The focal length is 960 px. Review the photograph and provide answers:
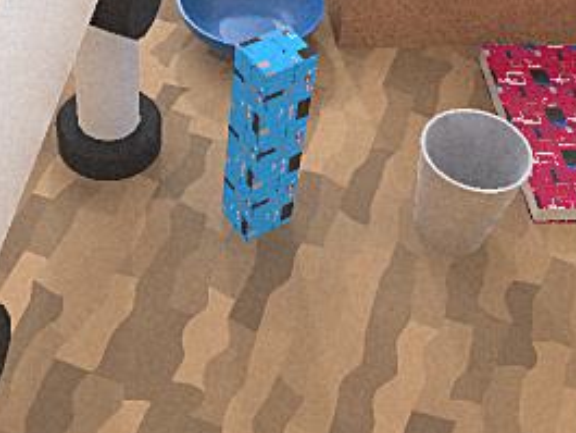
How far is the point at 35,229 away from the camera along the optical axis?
79.9cm

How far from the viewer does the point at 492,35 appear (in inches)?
39.20

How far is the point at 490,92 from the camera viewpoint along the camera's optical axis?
95.9cm

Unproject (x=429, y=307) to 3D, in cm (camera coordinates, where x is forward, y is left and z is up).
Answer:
(79.3, -11.4, -7.2)

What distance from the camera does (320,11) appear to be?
3.113ft

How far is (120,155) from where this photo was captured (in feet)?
2.675

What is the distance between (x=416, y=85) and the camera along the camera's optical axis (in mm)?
956

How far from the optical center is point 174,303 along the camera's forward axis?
77.0cm

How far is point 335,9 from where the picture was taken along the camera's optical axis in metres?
0.974

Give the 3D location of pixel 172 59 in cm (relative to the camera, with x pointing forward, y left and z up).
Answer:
(94.4, 11.4, 15.6)

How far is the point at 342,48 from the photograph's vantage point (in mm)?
979
